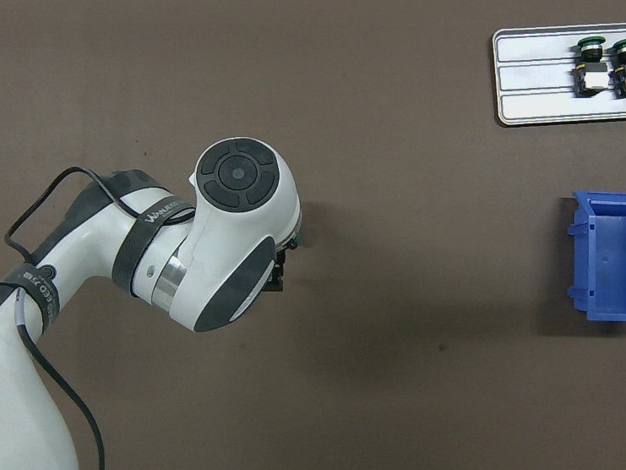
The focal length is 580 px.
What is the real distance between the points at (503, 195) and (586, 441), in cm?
36.9
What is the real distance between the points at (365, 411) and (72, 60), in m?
0.678
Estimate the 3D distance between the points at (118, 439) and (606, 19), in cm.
94.9
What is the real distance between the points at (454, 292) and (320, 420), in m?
0.268
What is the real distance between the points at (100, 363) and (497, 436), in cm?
57.7
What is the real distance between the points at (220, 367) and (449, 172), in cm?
44.0
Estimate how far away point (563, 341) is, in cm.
84.2
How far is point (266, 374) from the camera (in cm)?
83.8
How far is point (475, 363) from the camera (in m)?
0.838
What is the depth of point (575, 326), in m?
0.842
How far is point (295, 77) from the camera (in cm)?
87.5
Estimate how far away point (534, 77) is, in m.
0.874
